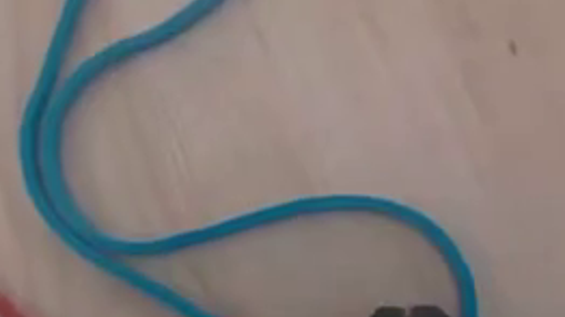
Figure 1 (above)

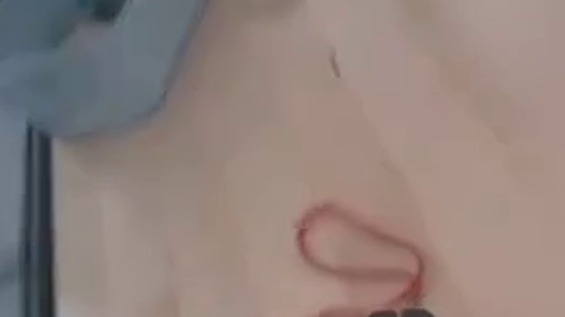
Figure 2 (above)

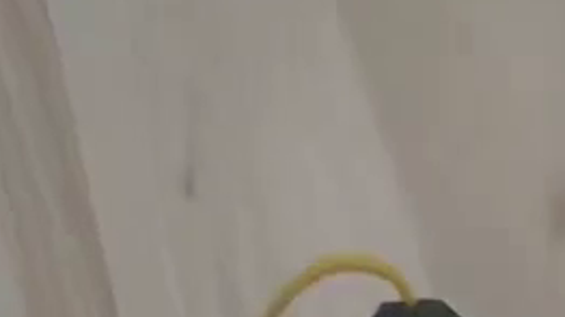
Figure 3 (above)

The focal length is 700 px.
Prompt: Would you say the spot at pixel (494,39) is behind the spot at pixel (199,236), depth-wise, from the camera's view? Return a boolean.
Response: true

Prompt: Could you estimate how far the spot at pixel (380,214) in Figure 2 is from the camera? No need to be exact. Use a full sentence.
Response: The spot at pixel (380,214) in Figure 2 has a depth from the camera of 34 cm.

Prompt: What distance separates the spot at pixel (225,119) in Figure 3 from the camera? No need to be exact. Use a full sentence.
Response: The spot at pixel (225,119) in Figure 3 is at a depth of 23 cm.

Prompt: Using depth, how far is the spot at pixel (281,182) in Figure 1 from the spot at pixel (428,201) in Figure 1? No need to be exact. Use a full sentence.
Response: The direct distance between the spot at pixel (281,182) in Figure 1 and the spot at pixel (428,201) in Figure 1 works out to 2 cm.

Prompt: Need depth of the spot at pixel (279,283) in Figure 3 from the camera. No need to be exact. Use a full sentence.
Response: Measured from the camera, the spot at pixel (279,283) in Figure 3 is 21 cm away.

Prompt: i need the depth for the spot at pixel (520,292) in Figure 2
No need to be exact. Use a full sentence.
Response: The spot at pixel (520,292) in Figure 2 has a depth from the camera of 27 cm.

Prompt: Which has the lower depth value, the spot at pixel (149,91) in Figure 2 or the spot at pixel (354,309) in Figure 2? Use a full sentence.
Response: Between the spot at pixel (149,91) in Figure 2 and the spot at pixel (354,309) in Figure 2, the one more in the foreground is the spot at pixel (354,309) in Figure 2.

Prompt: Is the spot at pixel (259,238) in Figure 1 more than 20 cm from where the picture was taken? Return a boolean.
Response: false

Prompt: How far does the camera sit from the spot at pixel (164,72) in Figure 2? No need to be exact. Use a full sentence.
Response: As far as I can tell, the spot at pixel (164,72) in Figure 2 is 52 cm from the camera.

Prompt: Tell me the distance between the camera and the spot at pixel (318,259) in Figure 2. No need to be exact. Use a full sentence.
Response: Relative to the camera, the spot at pixel (318,259) in Figure 2 sits at a depth of 35 cm.

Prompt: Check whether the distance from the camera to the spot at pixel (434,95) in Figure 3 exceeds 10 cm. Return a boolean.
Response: true

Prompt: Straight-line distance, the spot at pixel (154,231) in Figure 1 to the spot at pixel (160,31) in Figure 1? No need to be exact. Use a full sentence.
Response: The distance separating the spot at pixel (154,231) in Figure 1 and the spot at pixel (160,31) in Figure 1 is roughly 3 cm.

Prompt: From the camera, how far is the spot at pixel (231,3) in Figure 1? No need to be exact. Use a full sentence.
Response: Seen from the camera, the spot at pixel (231,3) in Figure 1 lies at a depth of 11 cm.

